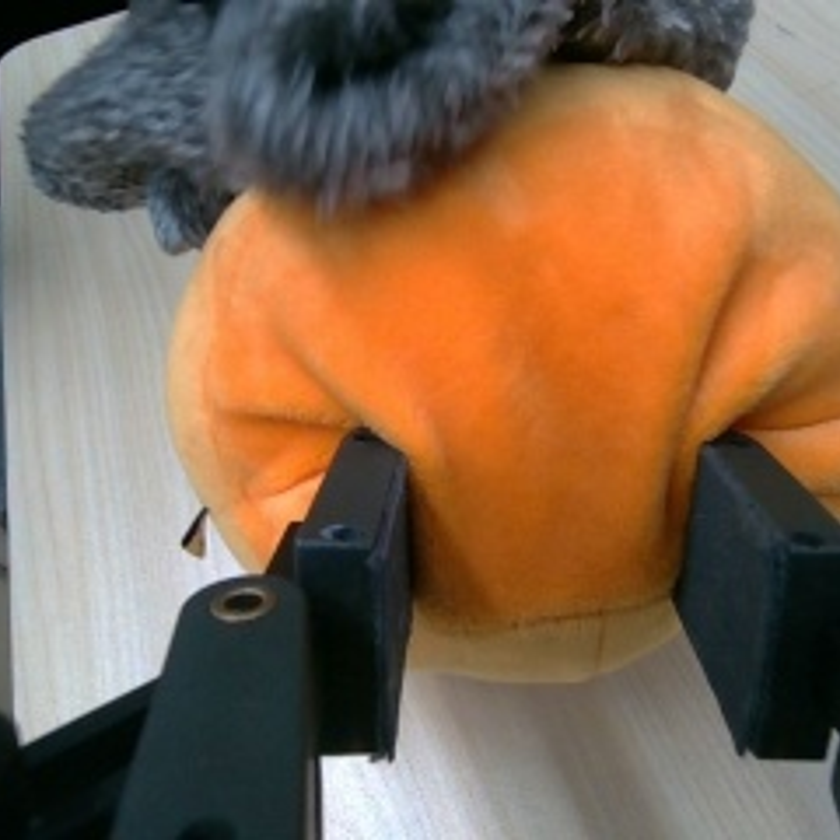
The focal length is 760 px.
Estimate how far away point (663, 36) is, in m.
0.087
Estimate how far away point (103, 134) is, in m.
0.119
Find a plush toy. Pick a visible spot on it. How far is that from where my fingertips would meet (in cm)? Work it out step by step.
Where the fingertips would meet: at (529, 464), depth ≈ 11.2 cm
Plush toy: at (568, 292), depth ≈ 8.3 cm
Ahead = object depth - fingertip depth = 8.3 - 11.2 = -2.9 cm
Right of the fingertips ≈ 0.2 cm
Down from the fingertips ≈ -2.0 cm
Distance = sqrt(ahead^2 + right^2 + down^2) = sqrt((-2.9)^2 + 0.2^2 + (-2.0)^2) = 3.5 cm
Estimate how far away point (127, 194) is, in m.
0.131
